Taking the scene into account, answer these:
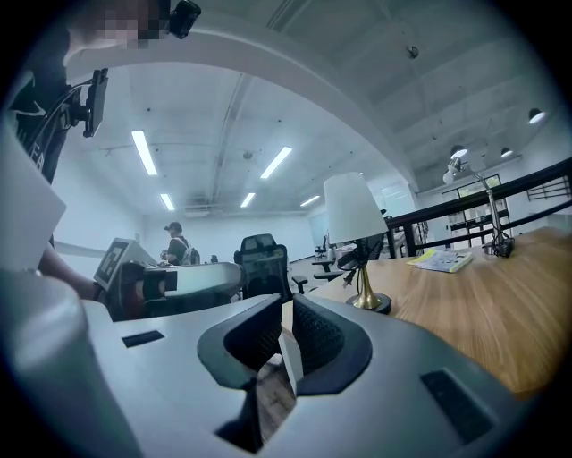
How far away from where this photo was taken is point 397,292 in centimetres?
34.8

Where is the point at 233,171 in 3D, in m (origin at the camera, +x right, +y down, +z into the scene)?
(-1.669, -1.796, 3.924)

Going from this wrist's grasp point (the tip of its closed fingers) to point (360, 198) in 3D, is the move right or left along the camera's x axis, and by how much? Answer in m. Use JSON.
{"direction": "right", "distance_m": 0.182}

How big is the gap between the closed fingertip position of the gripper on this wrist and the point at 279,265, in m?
1.190

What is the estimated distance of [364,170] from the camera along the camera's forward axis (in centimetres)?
478.5

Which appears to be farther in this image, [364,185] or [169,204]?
[169,204]

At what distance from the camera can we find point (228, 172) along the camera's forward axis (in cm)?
388.9

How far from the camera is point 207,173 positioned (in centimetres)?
347.6

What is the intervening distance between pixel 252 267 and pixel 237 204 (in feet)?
15.849

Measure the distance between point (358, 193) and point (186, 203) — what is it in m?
5.764

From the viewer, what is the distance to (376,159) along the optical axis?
424.9cm

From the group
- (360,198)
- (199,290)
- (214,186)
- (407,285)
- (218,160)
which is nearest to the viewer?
(199,290)

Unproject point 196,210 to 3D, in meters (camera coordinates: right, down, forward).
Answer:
(-3.486, -0.676, 4.628)

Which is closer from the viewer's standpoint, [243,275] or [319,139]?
[243,275]

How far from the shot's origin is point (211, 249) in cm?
480.1

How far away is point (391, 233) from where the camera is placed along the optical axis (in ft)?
2.900

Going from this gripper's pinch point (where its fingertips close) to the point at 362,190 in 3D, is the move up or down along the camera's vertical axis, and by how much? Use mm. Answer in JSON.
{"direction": "up", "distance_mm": 143}

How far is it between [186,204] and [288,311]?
18.396 ft

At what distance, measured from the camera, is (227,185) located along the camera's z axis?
4621 millimetres

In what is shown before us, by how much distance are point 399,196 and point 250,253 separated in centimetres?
556.0

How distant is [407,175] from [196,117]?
5.488m

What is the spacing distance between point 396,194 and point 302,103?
4.513 m

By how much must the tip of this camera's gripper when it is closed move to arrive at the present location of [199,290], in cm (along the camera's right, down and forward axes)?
(-7.2, 0.3, -0.2)

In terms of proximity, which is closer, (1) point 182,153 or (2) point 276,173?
(1) point 182,153

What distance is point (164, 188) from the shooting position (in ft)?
11.029

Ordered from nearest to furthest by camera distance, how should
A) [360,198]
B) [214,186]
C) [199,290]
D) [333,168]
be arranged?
[199,290] → [360,198] → [214,186] → [333,168]

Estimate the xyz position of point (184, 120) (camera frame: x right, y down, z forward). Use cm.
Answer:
(-188.0, -198.9, 173.2)
